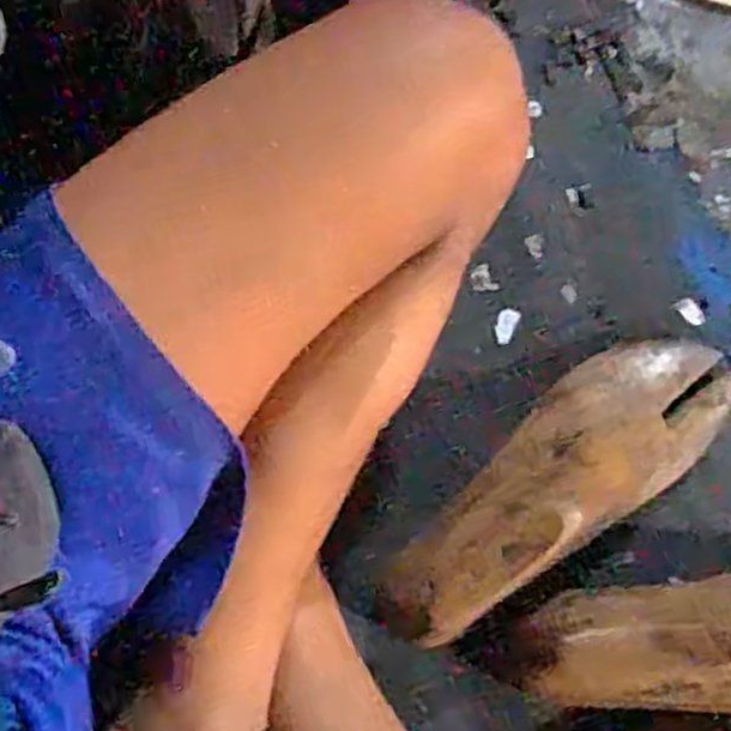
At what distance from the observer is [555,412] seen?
0.511 metres

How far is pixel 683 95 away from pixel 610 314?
172mm

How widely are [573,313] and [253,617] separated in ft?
0.874

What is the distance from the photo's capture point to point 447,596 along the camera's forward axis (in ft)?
1.512

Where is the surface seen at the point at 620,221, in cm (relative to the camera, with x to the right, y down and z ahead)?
(16.5, -9.4, 57.0)

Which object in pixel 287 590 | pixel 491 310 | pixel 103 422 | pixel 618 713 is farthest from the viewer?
pixel 491 310

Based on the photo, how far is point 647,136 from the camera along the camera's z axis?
0.585 m

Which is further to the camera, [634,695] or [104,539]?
[634,695]

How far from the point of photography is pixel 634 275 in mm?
565

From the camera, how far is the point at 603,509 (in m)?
0.469

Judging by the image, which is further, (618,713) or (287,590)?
(618,713)

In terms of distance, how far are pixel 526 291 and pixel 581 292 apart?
3.5 cm

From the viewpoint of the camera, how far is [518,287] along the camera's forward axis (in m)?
0.555

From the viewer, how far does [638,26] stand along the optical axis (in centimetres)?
60.9

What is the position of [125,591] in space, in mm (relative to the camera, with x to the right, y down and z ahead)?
(-102, 95, 379)

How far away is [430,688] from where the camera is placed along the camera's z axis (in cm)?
47.2

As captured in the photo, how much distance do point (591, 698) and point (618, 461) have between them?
0.407 feet

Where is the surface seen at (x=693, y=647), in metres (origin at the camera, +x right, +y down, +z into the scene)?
(0.160, 0.136, 0.449)

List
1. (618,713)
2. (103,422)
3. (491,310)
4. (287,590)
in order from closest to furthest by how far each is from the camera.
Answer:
(103,422) < (287,590) < (618,713) < (491,310)

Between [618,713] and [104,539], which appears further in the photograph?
[618,713]

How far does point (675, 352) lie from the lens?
0.535m

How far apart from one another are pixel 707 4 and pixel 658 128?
0.340 feet

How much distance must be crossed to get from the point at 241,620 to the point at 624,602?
202 mm
